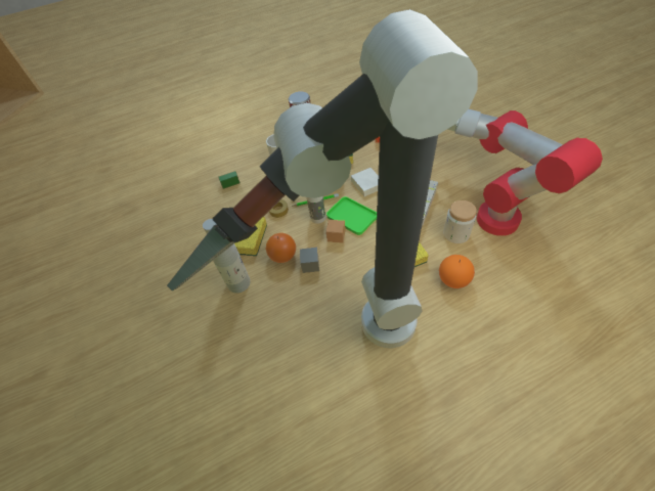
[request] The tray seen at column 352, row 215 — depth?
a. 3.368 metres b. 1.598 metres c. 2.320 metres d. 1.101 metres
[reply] d
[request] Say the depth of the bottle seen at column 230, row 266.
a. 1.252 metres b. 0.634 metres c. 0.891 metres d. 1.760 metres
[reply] c
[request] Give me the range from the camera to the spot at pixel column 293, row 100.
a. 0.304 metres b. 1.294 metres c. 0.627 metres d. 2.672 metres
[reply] b
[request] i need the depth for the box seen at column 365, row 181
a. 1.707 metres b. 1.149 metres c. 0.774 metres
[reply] b
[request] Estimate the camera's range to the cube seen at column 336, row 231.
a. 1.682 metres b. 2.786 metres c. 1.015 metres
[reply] c
